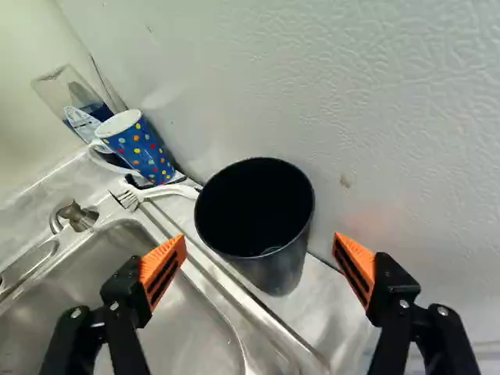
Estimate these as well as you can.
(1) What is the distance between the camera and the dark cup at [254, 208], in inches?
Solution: ~7.7 inches
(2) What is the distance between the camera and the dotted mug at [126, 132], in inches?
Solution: ~12.6 inches
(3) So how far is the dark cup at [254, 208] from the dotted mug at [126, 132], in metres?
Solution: ~0.286 metres
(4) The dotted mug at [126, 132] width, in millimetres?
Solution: ~79 millimetres
